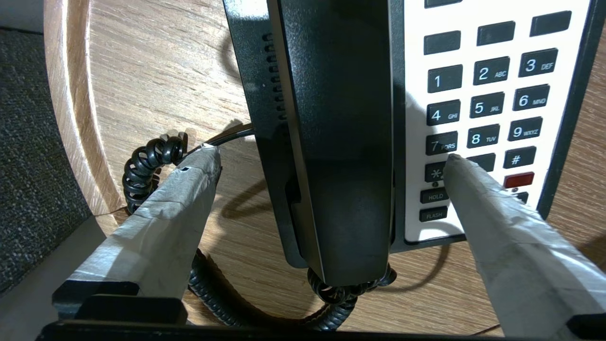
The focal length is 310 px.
What's the distance between the keys seen at (487, 103) and pixel (541, 67) in inches?
1.0

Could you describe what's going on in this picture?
A black desk phone with a pale keypad panel sits on a light wood-grain surface with a curved edge. Its handset is resting in place, and a coiled black cord loops around below and to the left. Two gripper fingers wrapped in silvery material reach in from the lower corners, the right one covering part of the keypad.

Please report the distance between the lens and the keys seen at (487, 103). Answer in inches.
5.4

Would you say pixel (503, 166) or pixel (541, 67) is farther from the camera?
pixel (503, 166)

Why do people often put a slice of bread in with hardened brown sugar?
Moisture from the bread passes into the sugar and softens it.

How far does pixel (492, 110) lie from the point of view of this shot in inches?
5.5

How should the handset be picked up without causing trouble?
Grip it around its middle and lift it gently, keeping the coiled cord from snagging.

